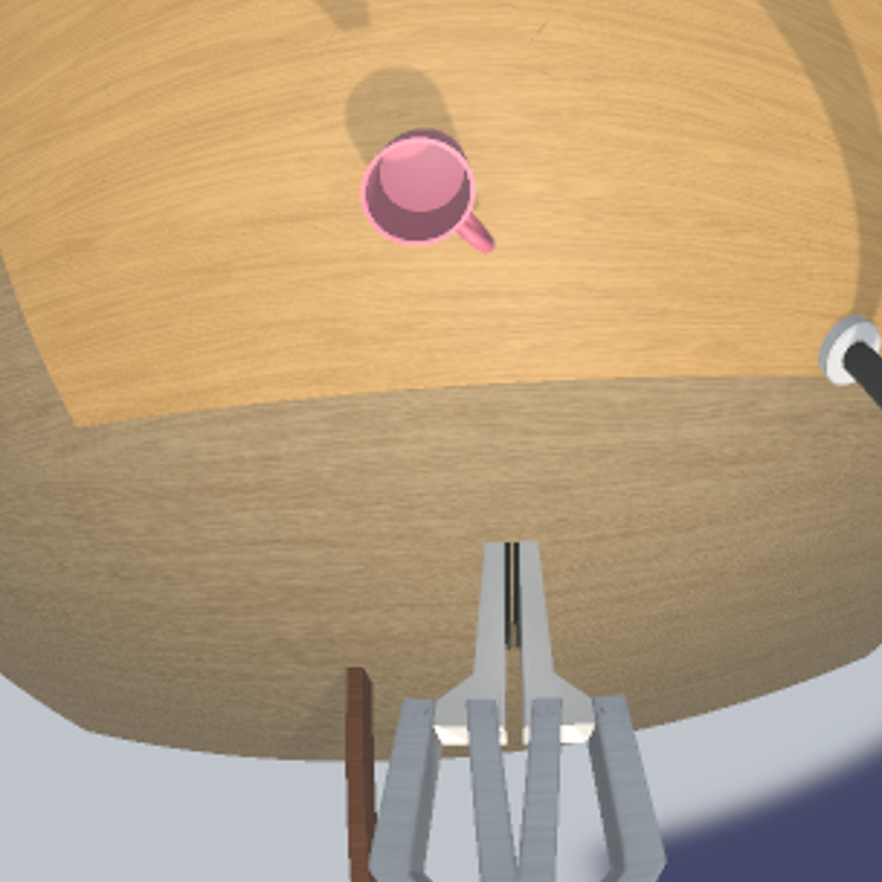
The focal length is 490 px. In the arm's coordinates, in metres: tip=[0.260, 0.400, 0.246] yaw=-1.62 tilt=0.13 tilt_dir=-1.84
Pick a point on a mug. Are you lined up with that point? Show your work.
Mug: pixel (422, 192)
Where the gripper would land: (461, 243)
Offset right in the image: about -0.028 m
Offset up in the image: about 0.046 m
Image right, in the arm's axes = (cos(yaw), sin(yaw)) = (cos(-1.62), sin(-1.62)) = (-0.049, -0.999)
Image up, in the arm's axes = (-sin(yaw), cos(yaw)) = (0.999, -0.049)
Move = offset right * image right + offset up * image up = -0.028 * (-0.049, -0.999) + 0.046 * (0.999, -0.049) = (0.047, 0.026) m
New position = tip + move = (0.260, 0.400) + (0.047, 0.026) = (0.307, 0.426) m
Distance to move = sqrt(0.047^2 + 0.026^2) = 0.054 m
Lined up (within 0.02 m)? 0.054 >= 0.02, so no
